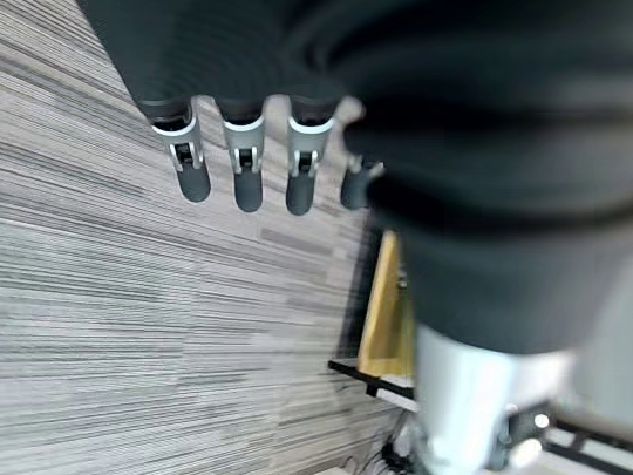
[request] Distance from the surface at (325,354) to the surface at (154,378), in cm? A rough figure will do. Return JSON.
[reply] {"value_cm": 56}
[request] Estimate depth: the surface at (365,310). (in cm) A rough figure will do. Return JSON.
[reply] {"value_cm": 129}
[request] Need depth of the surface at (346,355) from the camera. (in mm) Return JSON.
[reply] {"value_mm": 1228}
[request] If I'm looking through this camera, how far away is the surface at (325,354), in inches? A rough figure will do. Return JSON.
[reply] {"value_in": 45}
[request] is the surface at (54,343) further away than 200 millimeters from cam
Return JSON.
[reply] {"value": true}
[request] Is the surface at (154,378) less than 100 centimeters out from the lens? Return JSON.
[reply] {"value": true}
